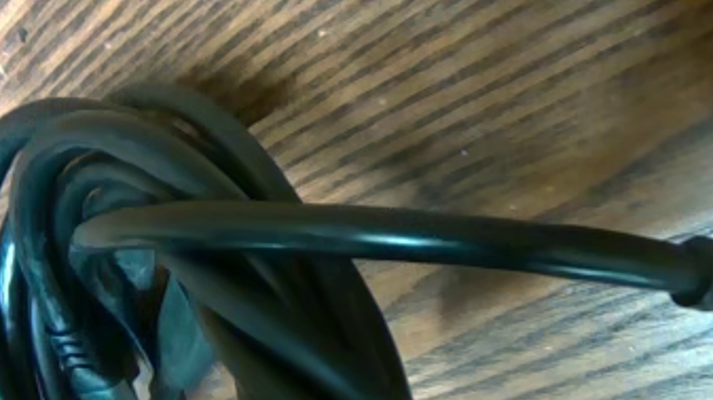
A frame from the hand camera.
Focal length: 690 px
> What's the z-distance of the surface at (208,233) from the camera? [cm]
7.4 cm.
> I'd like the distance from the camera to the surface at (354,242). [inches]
2.7 in.
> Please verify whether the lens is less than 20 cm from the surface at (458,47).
Yep.
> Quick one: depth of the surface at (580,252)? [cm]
6.6 cm.
